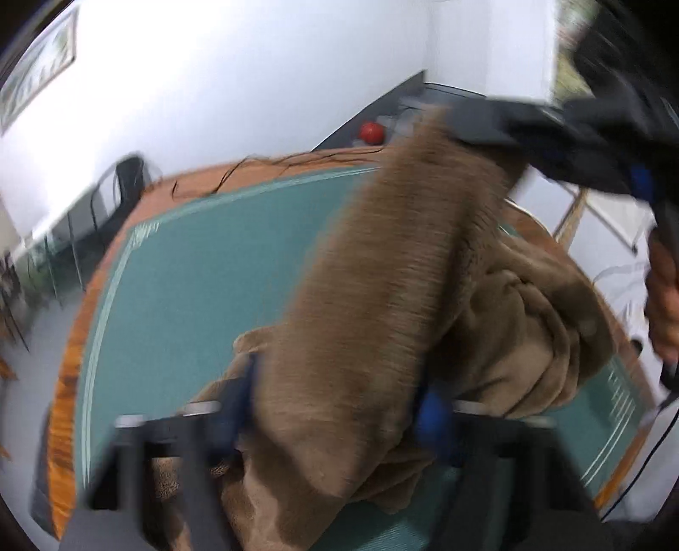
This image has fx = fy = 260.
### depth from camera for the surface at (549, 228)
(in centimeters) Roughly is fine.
Maybe 105 centimeters.

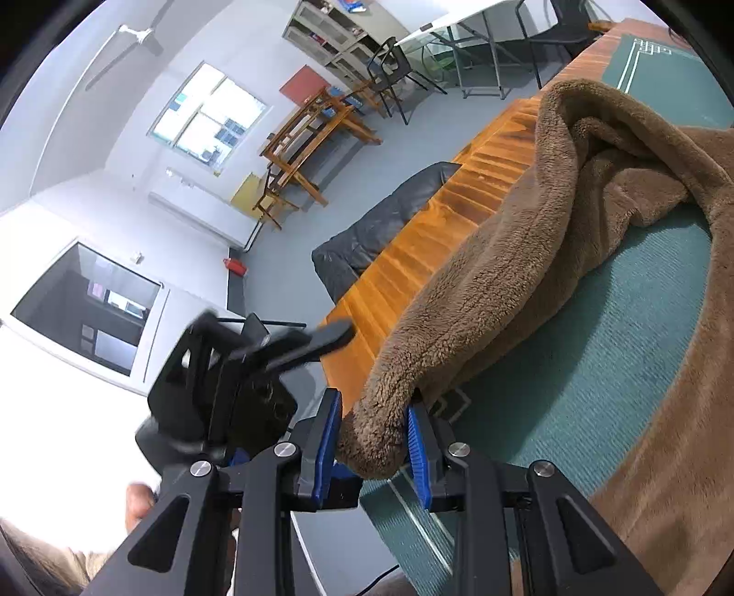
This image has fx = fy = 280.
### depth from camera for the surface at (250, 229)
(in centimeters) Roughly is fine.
Maybe 388 centimeters.

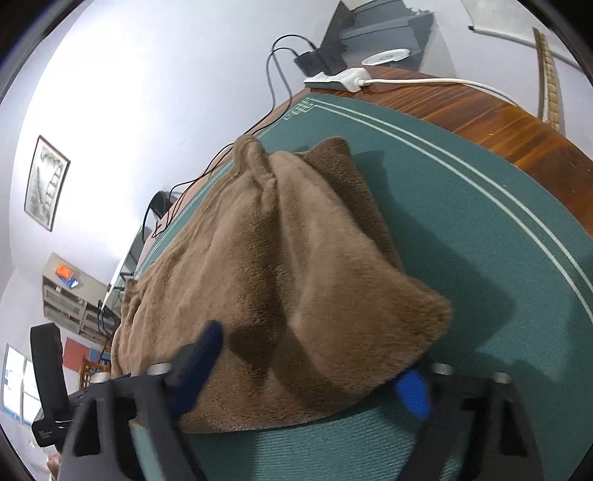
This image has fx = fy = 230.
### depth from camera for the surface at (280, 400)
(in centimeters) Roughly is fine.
Maybe 11 centimeters.

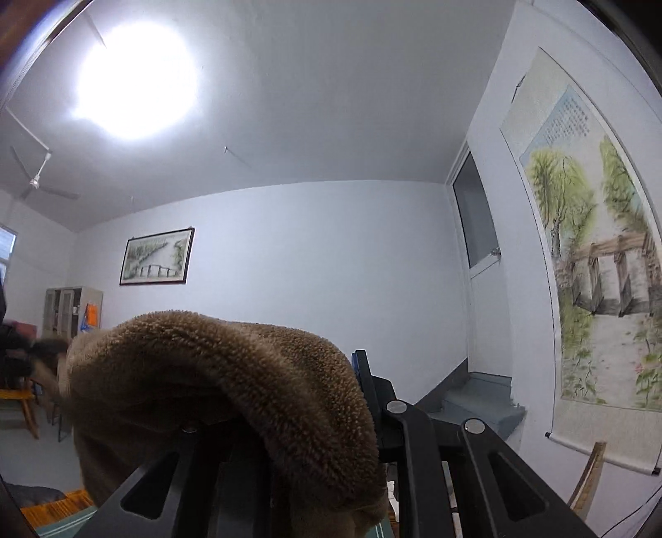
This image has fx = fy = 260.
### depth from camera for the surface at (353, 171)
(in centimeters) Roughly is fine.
Maybe 243 centimeters.

